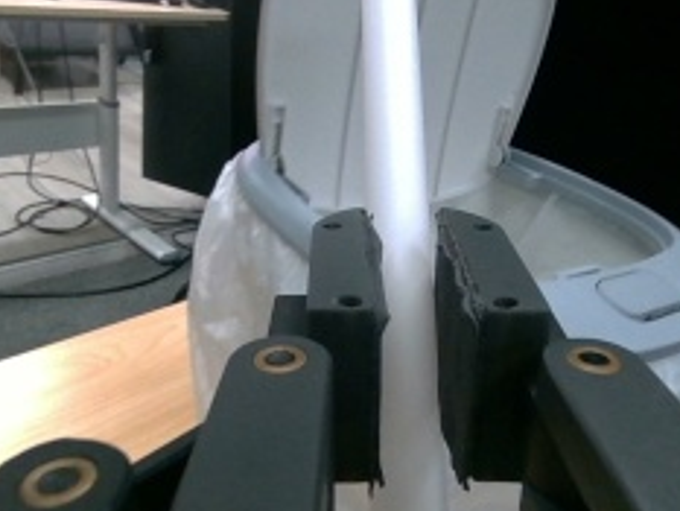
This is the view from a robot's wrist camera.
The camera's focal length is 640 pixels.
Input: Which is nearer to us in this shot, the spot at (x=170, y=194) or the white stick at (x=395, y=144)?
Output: Closer: the white stick at (x=395, y=144)
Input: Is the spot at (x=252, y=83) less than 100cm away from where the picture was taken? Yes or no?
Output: no
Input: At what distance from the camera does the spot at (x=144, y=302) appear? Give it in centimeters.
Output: 172.6cm, roughly.
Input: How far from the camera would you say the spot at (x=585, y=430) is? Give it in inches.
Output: 2.5in or so.
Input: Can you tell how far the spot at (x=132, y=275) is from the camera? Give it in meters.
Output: Roughly 1.834m.
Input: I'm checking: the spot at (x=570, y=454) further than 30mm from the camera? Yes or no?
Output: yes
